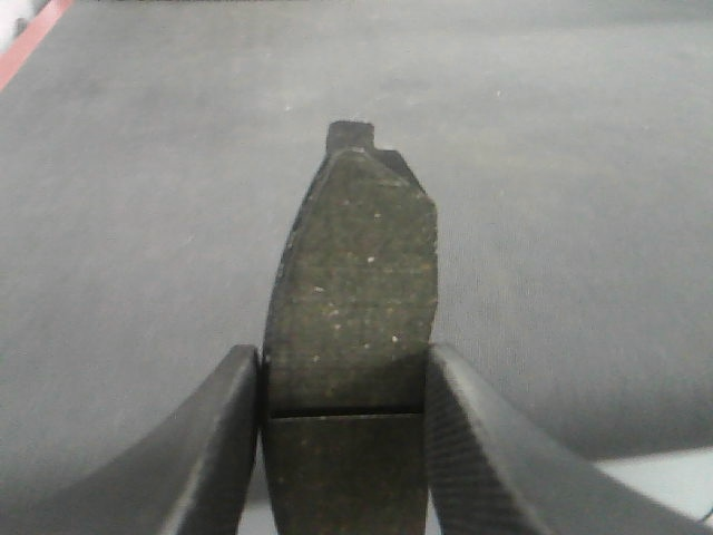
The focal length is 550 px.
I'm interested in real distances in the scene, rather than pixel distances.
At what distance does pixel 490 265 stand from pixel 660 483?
0.193 metres

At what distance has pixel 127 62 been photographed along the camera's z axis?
0.784 m

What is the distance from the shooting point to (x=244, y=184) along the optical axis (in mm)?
557

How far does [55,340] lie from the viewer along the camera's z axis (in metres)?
0.405

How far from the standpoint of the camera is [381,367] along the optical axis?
11.4cm

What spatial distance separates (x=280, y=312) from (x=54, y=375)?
33.7 cm

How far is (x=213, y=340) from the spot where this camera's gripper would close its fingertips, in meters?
0.304

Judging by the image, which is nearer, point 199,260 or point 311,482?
point 311,482

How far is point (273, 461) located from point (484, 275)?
0.373m

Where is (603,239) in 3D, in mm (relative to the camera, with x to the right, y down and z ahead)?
(232, -3, 495)

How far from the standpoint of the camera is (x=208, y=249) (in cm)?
48.3

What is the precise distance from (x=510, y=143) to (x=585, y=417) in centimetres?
34.5

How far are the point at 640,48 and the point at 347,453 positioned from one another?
917 millimetres

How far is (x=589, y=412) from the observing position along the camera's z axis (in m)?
0.366

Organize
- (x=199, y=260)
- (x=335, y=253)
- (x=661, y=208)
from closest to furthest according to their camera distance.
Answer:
(x=335, y=253) < (x=199, y=260) < (x=661, y=208)

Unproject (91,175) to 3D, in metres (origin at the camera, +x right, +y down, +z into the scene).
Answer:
(-0.258, -0.069, 0.568)

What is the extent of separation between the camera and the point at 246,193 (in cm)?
54.5

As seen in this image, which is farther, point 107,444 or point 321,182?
point 107,444

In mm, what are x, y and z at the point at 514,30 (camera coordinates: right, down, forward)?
(276, -344, 896)

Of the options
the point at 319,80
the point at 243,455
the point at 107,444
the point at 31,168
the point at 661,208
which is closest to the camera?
the point at 243,455

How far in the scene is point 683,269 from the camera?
467 millimetres

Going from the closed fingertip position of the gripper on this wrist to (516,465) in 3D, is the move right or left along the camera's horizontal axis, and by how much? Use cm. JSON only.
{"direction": "right", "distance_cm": 2.3}

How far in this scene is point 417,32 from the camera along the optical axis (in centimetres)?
88.7

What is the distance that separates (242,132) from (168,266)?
230mm

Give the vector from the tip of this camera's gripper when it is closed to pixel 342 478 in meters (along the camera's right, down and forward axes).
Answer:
(-0.001, 0.018, -0.007)

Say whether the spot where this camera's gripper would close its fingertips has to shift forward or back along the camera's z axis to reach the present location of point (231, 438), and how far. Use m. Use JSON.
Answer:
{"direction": "back", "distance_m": 0.040}

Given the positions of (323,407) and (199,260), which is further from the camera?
(199,260)
